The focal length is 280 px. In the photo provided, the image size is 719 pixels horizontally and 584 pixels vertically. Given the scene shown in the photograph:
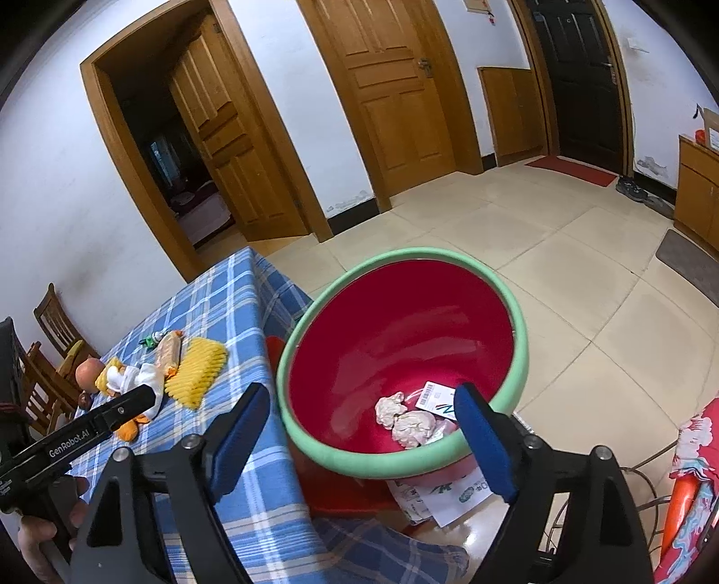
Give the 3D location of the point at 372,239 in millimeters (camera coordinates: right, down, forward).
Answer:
(69, -418, 1557)

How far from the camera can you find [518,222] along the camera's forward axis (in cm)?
123.9

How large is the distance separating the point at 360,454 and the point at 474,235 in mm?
1337

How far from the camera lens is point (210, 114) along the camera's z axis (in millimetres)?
1393

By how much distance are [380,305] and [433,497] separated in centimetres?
28.9

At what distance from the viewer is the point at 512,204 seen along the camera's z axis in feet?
4.545

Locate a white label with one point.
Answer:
(438, 398)

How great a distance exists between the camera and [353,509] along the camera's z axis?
0.243m

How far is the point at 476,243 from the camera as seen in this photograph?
3.993 ft

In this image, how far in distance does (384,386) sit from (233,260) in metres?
0.353

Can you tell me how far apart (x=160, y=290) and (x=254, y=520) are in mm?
1827

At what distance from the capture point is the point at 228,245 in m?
2.541

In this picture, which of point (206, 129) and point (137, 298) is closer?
point (137, 298)

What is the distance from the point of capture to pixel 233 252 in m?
2.325

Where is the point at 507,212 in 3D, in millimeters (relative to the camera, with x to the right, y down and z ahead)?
(836, -568, 1337)

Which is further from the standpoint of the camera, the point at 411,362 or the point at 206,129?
the point at 206,129

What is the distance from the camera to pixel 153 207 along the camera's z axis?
118.2 cm

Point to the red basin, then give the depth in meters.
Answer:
(405, 324), 0.381 meters

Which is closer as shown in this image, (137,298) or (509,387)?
(509,387)
